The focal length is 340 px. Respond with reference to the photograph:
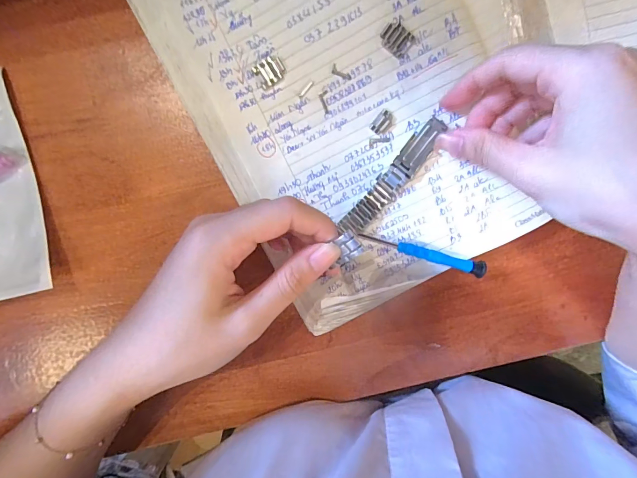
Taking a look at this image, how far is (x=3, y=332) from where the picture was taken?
0.22m

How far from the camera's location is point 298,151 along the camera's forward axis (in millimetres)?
210

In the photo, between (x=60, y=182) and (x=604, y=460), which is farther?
(x=60, y=182)

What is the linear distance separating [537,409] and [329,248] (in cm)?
15.9

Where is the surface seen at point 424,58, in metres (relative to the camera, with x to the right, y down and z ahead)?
(0.061, -0.104, 0.196)

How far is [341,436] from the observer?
7.54 inches

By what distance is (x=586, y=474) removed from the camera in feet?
0.55

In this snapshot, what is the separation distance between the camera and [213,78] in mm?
202

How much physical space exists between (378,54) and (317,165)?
0.07 metres

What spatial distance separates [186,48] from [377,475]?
0.25 m

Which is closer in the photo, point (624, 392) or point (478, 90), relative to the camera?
point (478, 90)

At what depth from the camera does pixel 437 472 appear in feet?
0.55

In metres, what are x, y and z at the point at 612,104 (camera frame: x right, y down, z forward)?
(0.111, -0.051, 0.128)

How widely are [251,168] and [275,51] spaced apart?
70 millimetres

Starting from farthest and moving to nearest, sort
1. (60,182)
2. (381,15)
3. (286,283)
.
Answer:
(60,182) → (381,15) → (286,283)

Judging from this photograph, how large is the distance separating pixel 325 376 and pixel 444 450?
0.08 metres

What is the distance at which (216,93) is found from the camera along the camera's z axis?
204mm

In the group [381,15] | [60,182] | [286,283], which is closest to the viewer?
[286,283]

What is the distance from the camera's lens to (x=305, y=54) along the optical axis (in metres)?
0.20

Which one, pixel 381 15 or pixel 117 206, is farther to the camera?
pixel 117 206

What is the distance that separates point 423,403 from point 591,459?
0.08m

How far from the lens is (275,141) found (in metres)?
0.21

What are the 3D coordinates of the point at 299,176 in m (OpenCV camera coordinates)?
(-0.012, -0.039, 0.212)
